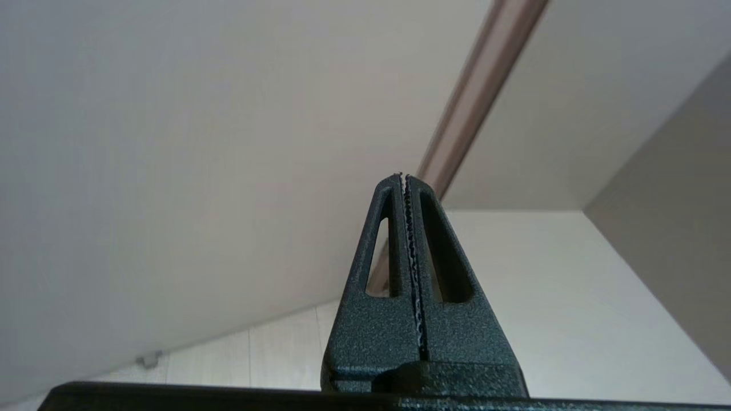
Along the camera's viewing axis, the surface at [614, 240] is 35.4 inches out.
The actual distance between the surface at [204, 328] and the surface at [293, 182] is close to 19.0 inches.
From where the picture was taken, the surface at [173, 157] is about 20.0 inches away.
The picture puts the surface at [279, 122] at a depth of 21.0 inches.
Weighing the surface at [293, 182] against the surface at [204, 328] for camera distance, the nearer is the surface at [293, 182].
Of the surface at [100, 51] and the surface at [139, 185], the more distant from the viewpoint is the surface at [139, 185].
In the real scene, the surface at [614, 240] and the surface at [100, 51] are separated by 41.7 inches, point to point.
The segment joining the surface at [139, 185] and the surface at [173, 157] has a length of 2.7 inches.
